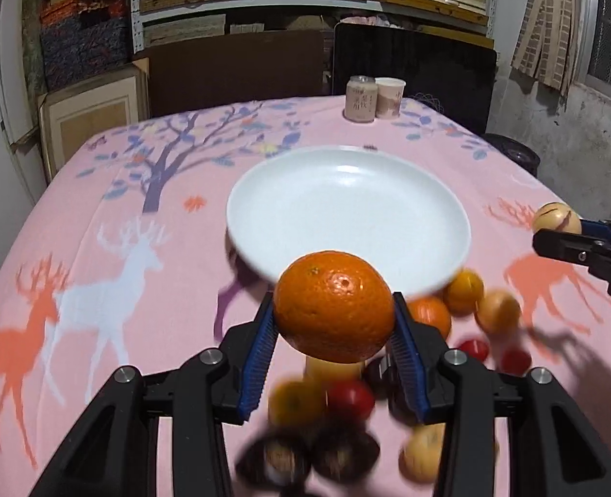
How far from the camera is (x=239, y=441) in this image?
0.169 m

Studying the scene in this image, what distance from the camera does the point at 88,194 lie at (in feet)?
1.207

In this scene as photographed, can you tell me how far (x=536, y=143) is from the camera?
47.68 inches

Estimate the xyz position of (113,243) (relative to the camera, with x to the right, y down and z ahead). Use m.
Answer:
(-0.227, -0.002, 0.299)

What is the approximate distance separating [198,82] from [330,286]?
138.7 centimetres

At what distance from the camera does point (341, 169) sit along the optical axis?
39.2cm

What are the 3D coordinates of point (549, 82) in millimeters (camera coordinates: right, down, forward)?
(1160, -782, 904)

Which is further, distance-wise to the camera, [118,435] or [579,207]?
[579,207]

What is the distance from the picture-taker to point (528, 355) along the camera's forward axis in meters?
0.178

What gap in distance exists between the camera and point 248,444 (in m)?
0.167

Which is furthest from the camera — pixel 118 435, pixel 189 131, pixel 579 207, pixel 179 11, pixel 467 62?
pixel 467 62

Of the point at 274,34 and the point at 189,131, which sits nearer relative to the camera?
the point at 189,131

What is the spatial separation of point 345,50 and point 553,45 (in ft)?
3.425

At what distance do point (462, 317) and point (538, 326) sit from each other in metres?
0.088

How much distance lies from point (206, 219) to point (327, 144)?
10.22 inches

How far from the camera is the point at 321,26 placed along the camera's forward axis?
117.1 cm

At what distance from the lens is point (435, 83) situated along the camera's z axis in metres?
1.283

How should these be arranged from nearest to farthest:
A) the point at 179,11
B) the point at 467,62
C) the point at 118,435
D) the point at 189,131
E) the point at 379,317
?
the point at 118,435
the point at 379,317
the point at 189,131
the point at 179,11
the point at 467,62

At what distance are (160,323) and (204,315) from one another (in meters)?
0.042

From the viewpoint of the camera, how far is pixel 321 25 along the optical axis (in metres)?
1.166

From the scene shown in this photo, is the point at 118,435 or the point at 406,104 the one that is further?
the point at 406,104

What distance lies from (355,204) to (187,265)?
0.203m

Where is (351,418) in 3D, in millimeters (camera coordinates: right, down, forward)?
(27, 110, 169)
